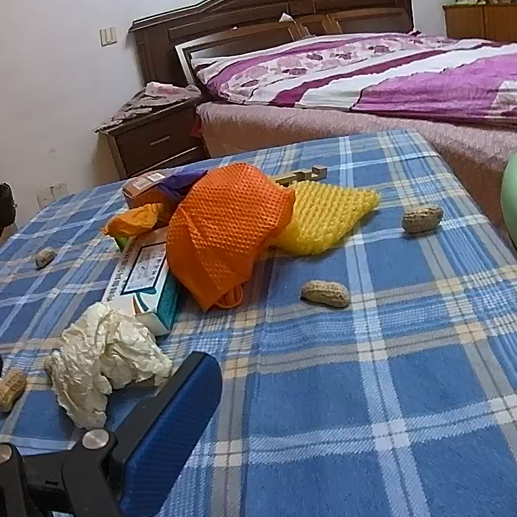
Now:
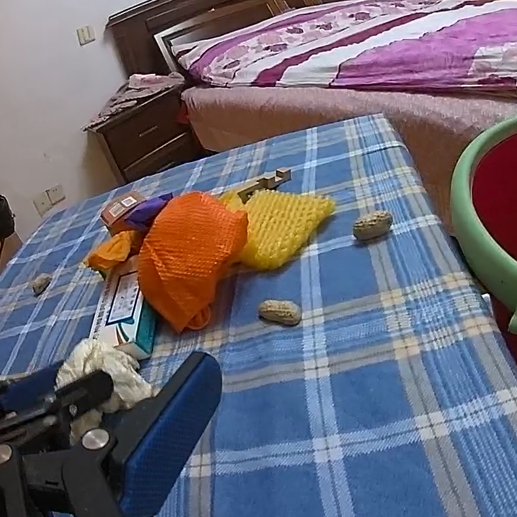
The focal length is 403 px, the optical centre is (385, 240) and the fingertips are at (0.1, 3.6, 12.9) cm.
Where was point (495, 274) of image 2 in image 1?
out of view
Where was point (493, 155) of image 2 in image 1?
out of view
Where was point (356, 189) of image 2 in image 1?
[398, 189]
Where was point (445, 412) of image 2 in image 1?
out of view
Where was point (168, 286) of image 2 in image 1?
[202, 256]
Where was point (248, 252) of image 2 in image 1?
[290, 233]
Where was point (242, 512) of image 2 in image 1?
[283, 510]
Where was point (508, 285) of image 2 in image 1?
out of view
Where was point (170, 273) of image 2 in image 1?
[206, 241]
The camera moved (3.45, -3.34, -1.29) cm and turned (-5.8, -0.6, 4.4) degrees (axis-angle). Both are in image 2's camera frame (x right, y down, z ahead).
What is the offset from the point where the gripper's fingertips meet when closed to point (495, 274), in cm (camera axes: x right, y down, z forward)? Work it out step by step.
Same point in image 1: out of view, so can't triangulate
Depth ≈ 21.7 cm
Right of the camera ≈ 6.1 cm
Down from the camera ≈ 1.9 cm
From the fingertips = (right, down, depth) − fingertips = (6.1, 1.9, 21.7) − (0.1, 3.6, 12.9) = (6.0, -1.7, 8.8) cm
If I closed now, would that point be between the fingertips? no
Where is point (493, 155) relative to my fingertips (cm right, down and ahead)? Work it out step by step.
Same point in image 1: out of view, so can't triangulate
Depth ≈ 31.1 cm
Right of the camera ≈ 8.8 cm
Down from the camera ≈ -6.9 cm
From the fingertips = (right, down, depth) − fingertips = (8.8, -6.9, 31.1) − (0.1, 3.6, 12.9) = (8.7, -10.5, 18.2) cm
If I closed now, would that point be between the fingertips? no
